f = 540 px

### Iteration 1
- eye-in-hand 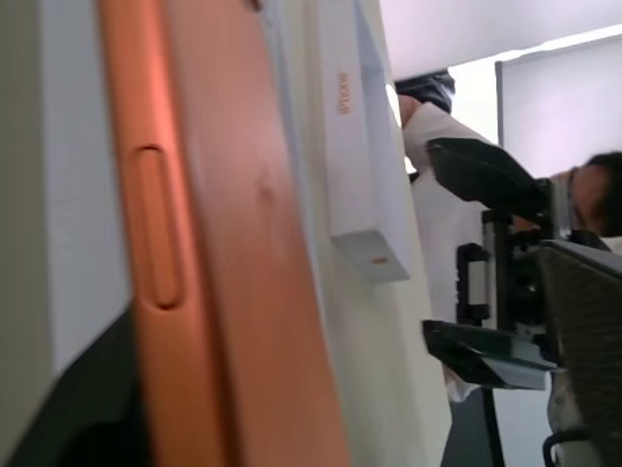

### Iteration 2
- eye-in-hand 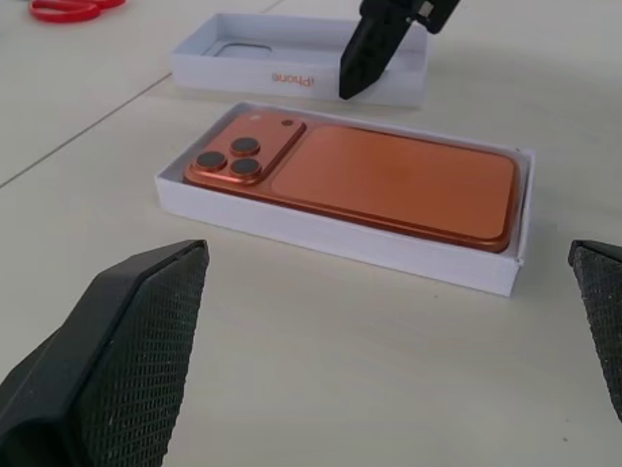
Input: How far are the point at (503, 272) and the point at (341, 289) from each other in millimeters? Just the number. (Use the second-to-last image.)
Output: 96
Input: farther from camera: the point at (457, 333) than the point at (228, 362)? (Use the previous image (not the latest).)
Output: yes
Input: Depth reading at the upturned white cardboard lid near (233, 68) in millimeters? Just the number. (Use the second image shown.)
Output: 377
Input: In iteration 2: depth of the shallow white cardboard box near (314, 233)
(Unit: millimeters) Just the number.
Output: 243
